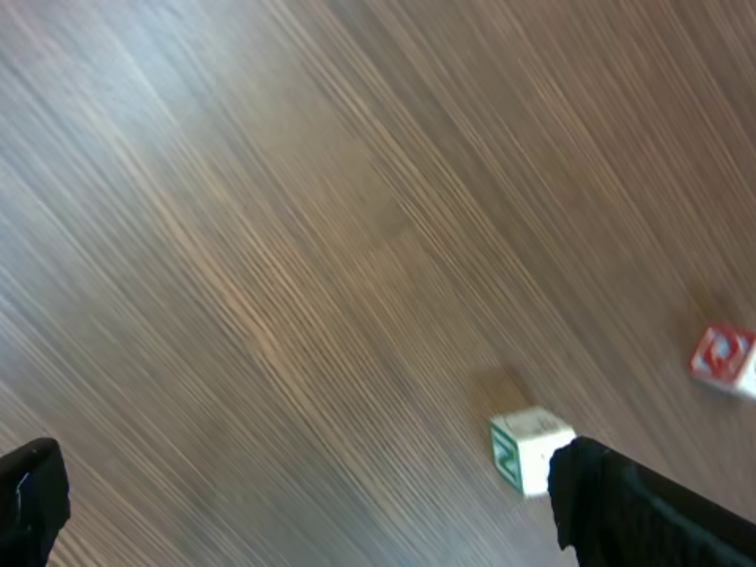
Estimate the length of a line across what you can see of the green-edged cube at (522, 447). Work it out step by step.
True size ≈ 4.3 cm
Edge pixels: (506, 481), (543, 408)
Size in pixels = √((543 - 506)² + (481 - 408)²) = 82 px
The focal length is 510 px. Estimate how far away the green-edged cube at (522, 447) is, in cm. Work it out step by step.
Depth = focal length · true size / size in pixels = 510 · 4.3 / 82 = 26.7 cm
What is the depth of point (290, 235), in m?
0.243
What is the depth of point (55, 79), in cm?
22.0
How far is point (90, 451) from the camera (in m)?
0.241
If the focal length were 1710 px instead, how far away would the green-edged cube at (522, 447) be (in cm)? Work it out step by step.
Depth = focal length · true size / size in pixels = 1710 · 4.3 / 82 = 89.7 cm
